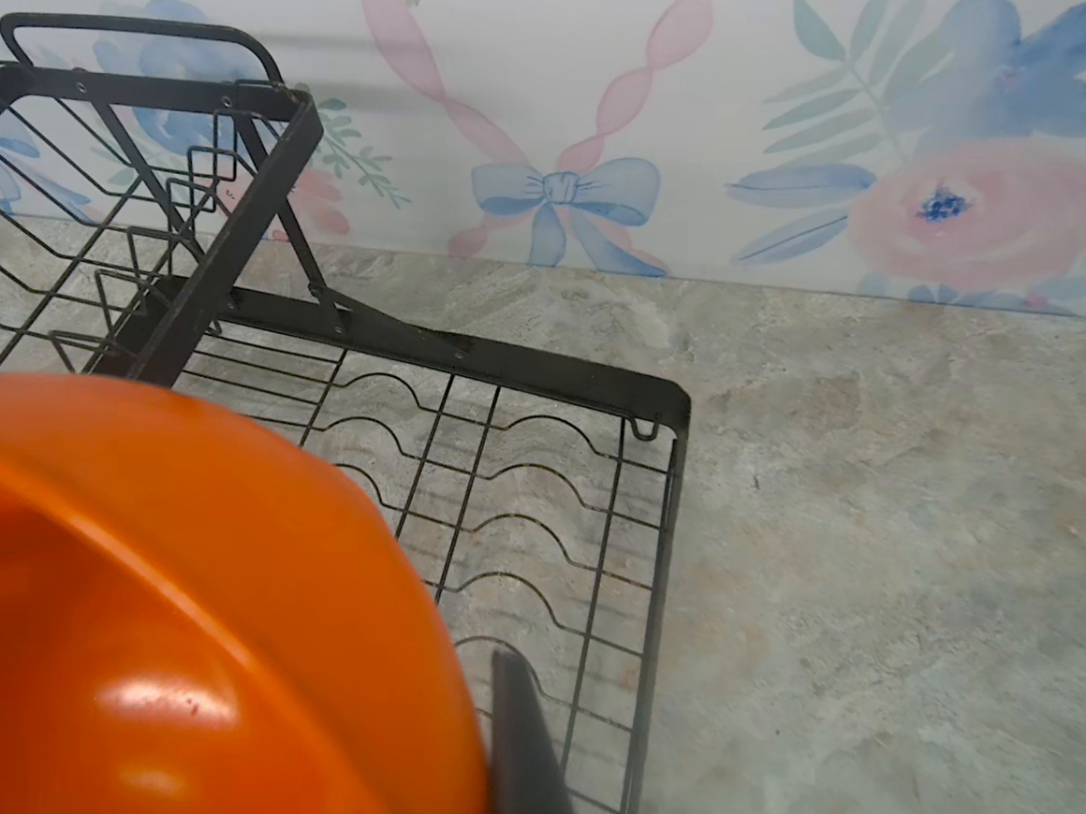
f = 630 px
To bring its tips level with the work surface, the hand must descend 31.2 cm.
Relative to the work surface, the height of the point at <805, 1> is 21.1 cm.
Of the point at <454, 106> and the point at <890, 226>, the point at <890, 226> is lower.
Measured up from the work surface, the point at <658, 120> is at 13.4 cm.
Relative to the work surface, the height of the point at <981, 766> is 0.0 cm.
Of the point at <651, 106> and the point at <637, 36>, the point at <651, 106> is lower.
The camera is 41.7 cm above the work surface.
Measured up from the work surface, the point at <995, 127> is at 14.0 cm.
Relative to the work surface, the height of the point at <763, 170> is 10.2 cm.
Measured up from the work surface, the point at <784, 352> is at 0.0 cm.
